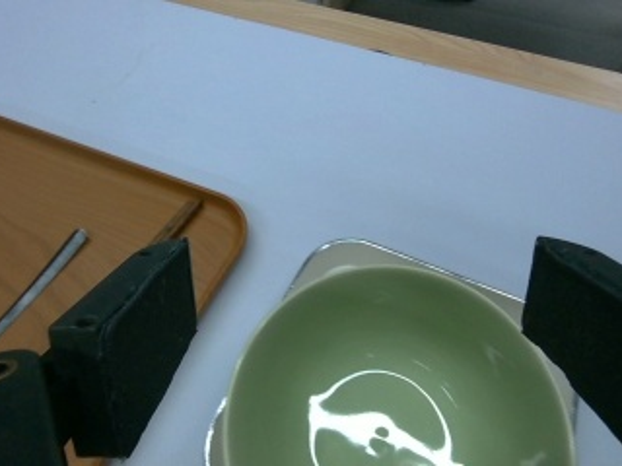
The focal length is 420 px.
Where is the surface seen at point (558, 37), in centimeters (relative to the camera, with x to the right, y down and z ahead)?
(88.0, -69.3, 145.7)

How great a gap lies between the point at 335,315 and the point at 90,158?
228mm

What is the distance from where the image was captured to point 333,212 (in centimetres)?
28.3

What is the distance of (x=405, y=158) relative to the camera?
311 millimetres

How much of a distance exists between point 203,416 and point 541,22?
5.923 ft

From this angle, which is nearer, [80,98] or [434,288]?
[434,288]

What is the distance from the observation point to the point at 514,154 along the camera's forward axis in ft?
1.02

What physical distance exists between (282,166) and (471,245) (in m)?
0.14

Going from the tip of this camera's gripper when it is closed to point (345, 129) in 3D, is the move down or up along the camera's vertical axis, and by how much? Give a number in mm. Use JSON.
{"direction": "up", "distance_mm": 88}

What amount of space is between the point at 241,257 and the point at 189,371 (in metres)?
0.07

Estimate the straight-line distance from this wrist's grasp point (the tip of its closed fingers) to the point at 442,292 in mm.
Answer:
84

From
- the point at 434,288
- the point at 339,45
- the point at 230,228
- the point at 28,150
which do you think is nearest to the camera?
the point at 434,288

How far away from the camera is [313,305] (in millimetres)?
181

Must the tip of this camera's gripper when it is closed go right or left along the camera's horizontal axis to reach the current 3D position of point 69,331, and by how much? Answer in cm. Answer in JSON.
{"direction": "left", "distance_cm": 4.8}

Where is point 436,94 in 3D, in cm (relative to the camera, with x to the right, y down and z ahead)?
(10.7, -11.8, 35.5)

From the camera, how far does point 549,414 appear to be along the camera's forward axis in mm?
149

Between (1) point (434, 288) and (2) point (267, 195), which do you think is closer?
(1) point (434, 288)

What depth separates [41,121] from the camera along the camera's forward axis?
34.6cm

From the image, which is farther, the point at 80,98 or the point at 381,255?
the point at 80,98

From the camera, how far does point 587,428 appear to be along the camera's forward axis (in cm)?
20.3

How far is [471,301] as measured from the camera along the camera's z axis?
6.88 inches

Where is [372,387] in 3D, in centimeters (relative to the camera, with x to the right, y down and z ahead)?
(3.0, 7.5, 20.4)

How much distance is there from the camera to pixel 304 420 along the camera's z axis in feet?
0.64

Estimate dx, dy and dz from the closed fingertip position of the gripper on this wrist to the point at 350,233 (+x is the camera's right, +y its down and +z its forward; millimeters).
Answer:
(14, -6, 161)

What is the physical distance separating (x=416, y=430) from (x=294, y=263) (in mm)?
116

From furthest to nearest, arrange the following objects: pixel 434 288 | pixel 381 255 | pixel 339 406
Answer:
1. pixel 381 255
2. pixel 339 406
3. pixel 434 288

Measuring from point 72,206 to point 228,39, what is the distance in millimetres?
225
